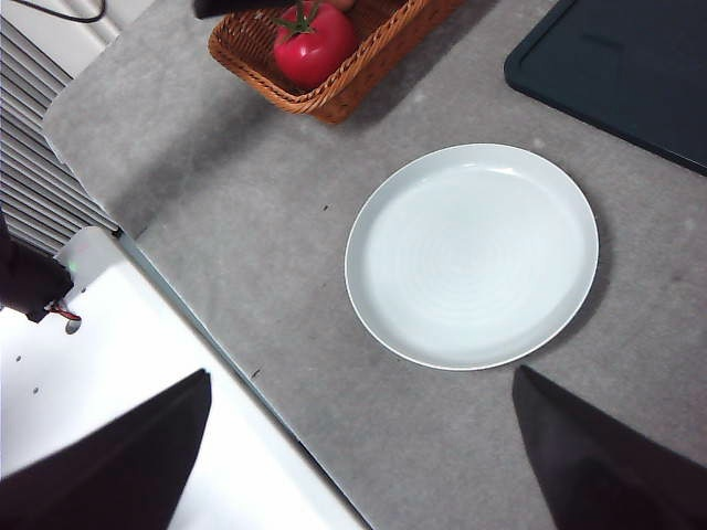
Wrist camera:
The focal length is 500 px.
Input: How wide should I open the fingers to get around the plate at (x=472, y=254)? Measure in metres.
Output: That'd be about 0.185 m.
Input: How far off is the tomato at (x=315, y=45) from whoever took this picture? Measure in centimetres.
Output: The camera is 44.9 cm from the tomato at (x=315, y=45).
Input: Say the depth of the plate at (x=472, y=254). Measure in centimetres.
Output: 38.1 cm.
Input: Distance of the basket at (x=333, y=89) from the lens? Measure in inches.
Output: Estimated at 16.8 in.
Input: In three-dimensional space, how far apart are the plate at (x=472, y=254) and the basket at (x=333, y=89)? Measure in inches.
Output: Around 7.3 in.
